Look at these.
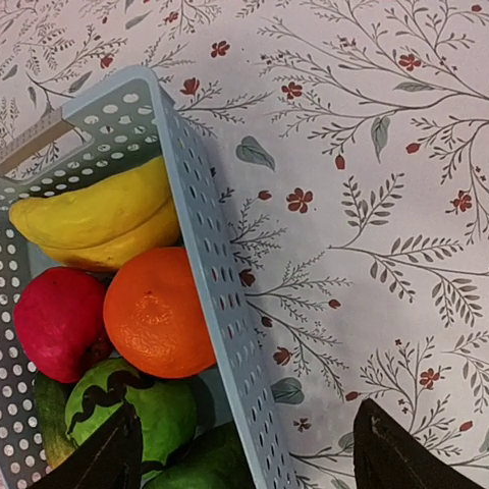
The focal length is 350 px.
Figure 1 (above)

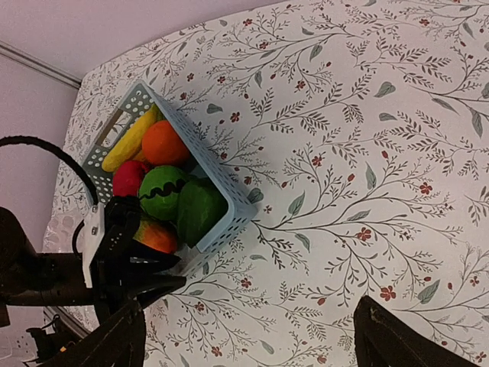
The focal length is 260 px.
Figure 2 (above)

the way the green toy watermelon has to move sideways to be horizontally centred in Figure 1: right.
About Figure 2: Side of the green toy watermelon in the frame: left.
